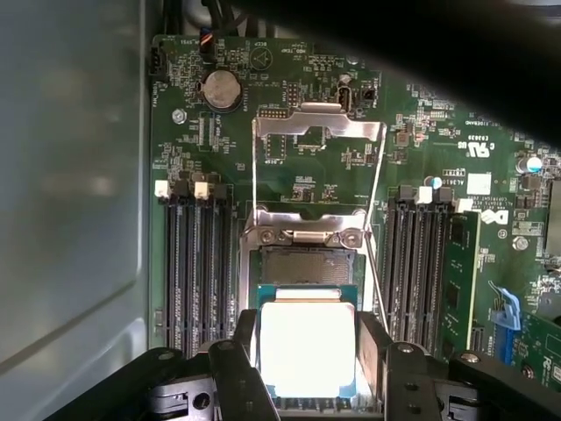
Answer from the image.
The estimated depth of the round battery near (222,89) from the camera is 7 in.
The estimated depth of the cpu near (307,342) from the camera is 6 in.
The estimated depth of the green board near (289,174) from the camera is 8 in.
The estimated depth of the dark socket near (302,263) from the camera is 8 in.
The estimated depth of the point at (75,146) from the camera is 5 in.
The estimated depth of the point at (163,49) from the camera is 7 in.
